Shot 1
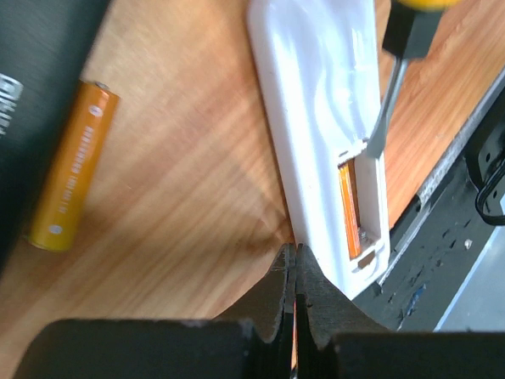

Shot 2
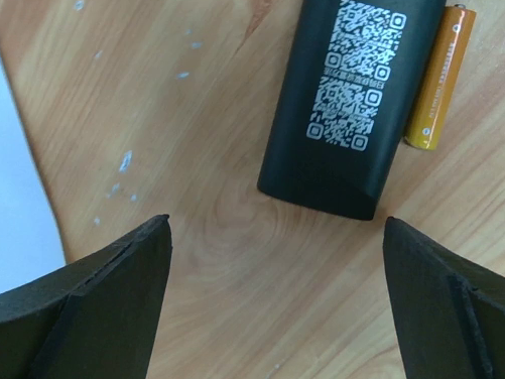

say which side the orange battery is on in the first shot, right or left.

left

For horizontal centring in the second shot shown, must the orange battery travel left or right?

left

